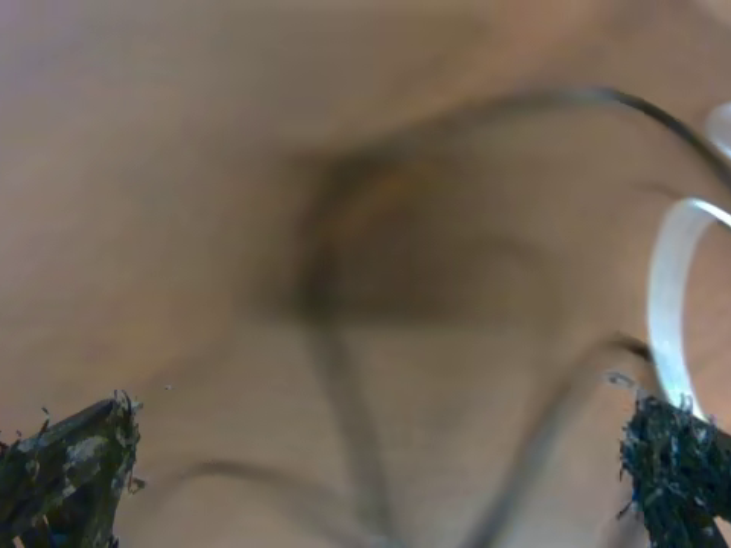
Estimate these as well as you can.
The straight-line distance between the surface at (358, 376) and the surface at (354, 235) is 6.9 centimeters.
The straight-line distance between the surface at (209, 300) and the surface at (139, 175) is 8.4 centimeters.
The straight-line distance between the surface at (273, 213) and the surface at (229, 96) is 7.8 centimeters.
